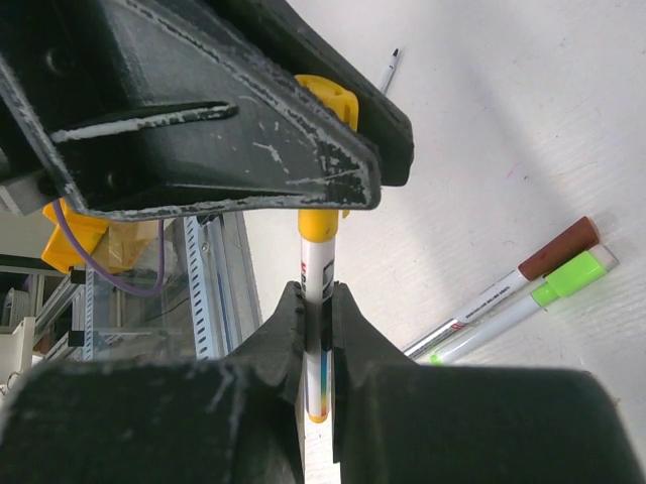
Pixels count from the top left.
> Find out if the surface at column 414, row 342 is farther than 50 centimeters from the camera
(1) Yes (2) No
2
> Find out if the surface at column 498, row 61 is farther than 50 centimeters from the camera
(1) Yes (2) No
2
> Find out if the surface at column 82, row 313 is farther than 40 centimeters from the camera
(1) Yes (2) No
1
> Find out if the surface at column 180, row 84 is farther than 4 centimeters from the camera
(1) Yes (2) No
1
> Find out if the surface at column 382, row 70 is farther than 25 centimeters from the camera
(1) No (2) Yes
2
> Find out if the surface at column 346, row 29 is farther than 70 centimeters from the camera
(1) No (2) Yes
1
